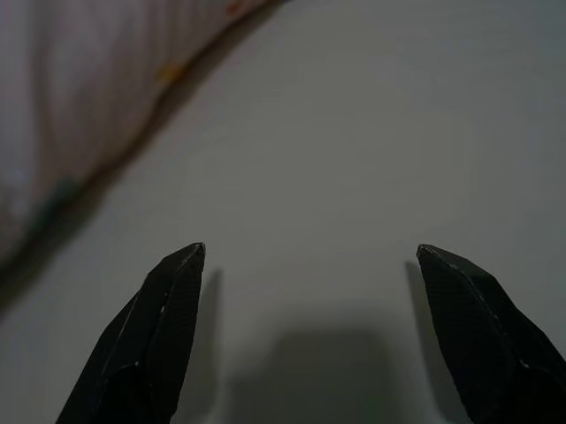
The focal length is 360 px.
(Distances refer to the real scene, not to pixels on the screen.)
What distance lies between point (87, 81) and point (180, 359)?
14.1 cm

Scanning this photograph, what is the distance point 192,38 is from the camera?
220mm

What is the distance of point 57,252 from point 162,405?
0.479 feet

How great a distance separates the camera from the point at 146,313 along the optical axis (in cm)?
7.4

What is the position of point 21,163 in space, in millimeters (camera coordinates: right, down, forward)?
(-108, -19, 151)

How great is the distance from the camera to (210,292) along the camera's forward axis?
14.7 centimetres

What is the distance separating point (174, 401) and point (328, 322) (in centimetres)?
6.6

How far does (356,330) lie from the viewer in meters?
0.129

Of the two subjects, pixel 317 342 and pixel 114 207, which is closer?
pixel 317 342

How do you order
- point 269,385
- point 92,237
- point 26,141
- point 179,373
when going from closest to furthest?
1. point 179,373
2. point 269,385
3. point 26,141
4. point 92,237

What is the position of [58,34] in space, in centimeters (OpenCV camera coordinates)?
(-9.0, -7.1, 14.7)

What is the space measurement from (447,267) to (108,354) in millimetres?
79

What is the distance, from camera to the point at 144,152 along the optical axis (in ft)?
0.727

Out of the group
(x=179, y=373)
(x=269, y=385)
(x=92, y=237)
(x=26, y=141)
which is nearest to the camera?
(x=179, y=373)

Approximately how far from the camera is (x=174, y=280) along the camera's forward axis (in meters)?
0.083

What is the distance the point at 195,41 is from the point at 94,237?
5.15 inches

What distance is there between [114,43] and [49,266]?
0.371 feet

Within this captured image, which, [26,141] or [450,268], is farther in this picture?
[26,141]

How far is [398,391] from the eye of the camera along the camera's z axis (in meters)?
0.114

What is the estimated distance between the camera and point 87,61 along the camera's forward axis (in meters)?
0.163

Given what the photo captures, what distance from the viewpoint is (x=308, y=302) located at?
137 millimetres

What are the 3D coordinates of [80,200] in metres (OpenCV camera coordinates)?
(-0.113, -0.006, 0.204)
